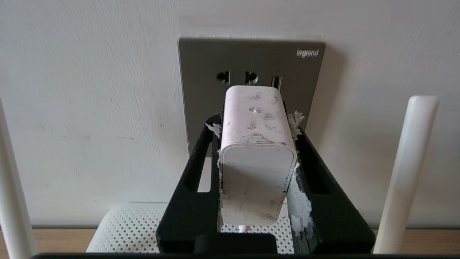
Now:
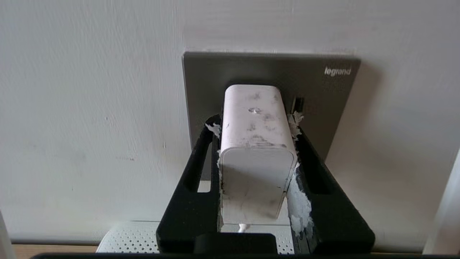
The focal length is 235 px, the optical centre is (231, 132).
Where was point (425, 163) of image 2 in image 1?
[391, 138]
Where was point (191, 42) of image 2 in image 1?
[185, 29]
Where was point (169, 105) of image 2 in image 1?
[166, 86]
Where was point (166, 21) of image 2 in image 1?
[164, 12]
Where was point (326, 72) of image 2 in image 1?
[298, 53]
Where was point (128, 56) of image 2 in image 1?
[132, 42]
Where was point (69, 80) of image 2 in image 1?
[80, 64]
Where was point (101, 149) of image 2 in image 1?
[104, 129]
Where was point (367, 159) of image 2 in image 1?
[340, 135]
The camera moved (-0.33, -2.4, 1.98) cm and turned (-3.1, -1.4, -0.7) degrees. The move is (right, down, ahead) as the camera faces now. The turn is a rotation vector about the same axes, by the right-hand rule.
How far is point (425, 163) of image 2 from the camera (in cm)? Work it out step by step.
In image 1: (391, 138)
Lens distortion: small
Corrected for the turn = (391, 138) rotated by (3.1, 1.4, 0.7) degrees = (400, 127)
Disparity in y = 127 − 163 = -36 px
Pixels from centre = 127 − 132 = -5 px
Depth = (focal length × move down − pixels from centre × move ahead) ÷ disparity = (235 × (-2.4) − (-5) × 1.98) ÷ (-36) = (-564 − (-9.9)) ÷ (-36) = -554.1 ÷ (-36) = 15.4 cm
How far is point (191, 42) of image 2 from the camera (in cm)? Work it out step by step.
In image 1: (185, 29)
Lens distortion: small
Corrected for the turn = (185, 29) rotated by (3.1, 1.4, 0.7) degrees = (191, 13)
Disparity in y = 13 − 42 = -29 px
Pixels from centre = 13 − 132 = -119 px
Depth = (focal length × move down − pixels from centre × move ahead) ÷ disparity = (235 × (-2.4) − (-119) × 1.98) ÷ (-29) = (-564 − (-235.62)) ÷ (-29) = -328.38 ÷ (-29) = 11.3 cm
